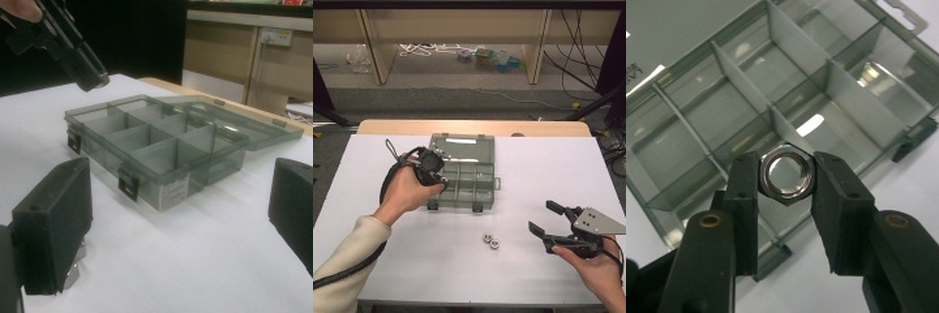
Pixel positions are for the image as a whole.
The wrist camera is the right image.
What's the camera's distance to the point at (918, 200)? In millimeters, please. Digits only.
196
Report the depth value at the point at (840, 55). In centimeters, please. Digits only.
18.2
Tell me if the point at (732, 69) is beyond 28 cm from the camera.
No.
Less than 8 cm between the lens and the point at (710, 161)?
No.
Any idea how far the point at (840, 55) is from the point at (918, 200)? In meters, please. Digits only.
0.109
